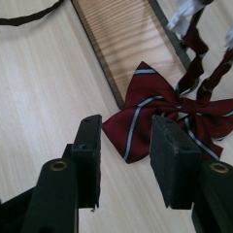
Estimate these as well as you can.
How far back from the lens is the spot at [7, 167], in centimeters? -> 25.8
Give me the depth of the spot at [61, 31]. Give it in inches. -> 11.5
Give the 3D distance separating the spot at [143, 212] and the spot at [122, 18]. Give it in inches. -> 9.7
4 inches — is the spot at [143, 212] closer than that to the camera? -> Nope.
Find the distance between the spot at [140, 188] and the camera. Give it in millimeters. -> 252
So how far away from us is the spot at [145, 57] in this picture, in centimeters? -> 27.2
